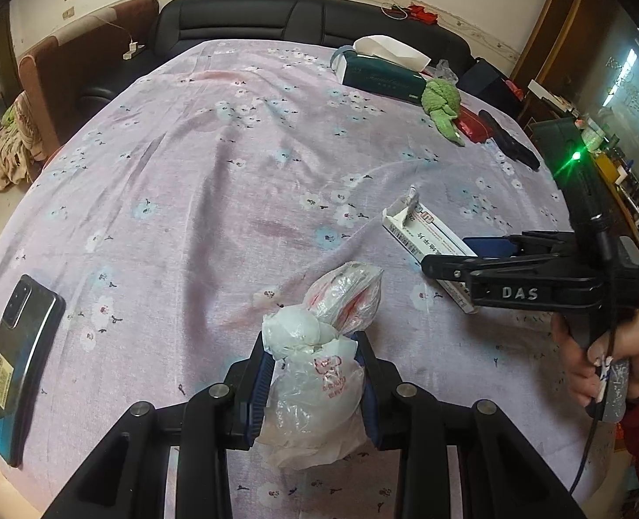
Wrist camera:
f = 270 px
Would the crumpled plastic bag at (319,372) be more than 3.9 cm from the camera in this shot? yes
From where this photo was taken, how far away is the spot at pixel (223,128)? Somewhere near 27.0 cm.
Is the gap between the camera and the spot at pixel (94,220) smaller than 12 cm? no
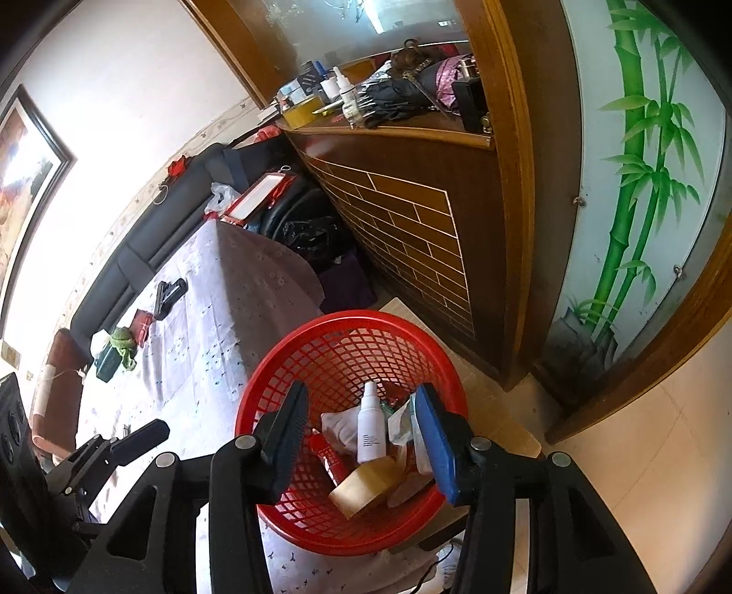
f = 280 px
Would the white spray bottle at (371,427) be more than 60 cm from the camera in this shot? no
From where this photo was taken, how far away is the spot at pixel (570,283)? Somewhere near 44.4 cm.
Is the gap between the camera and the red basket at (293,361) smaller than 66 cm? yes
